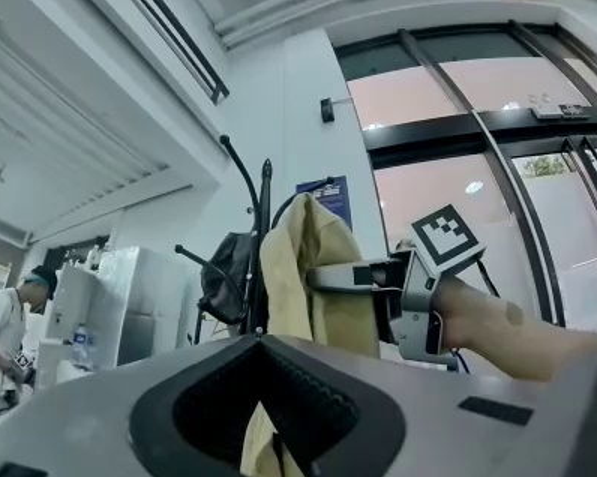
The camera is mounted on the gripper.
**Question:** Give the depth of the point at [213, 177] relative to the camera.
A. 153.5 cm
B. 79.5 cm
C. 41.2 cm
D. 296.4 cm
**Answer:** A. 153.5 cm

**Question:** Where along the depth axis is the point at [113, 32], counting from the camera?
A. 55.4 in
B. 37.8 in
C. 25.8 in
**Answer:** C. 25.8 in

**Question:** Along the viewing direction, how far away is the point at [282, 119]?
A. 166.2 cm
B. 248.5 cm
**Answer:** A. 166.2 cm

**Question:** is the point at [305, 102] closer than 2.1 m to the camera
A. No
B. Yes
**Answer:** B. Yes

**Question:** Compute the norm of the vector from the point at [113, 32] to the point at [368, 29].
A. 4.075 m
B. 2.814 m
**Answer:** B. 2.814 m

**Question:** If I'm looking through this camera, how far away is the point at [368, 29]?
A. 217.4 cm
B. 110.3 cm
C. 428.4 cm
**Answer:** A. 217.4 cm

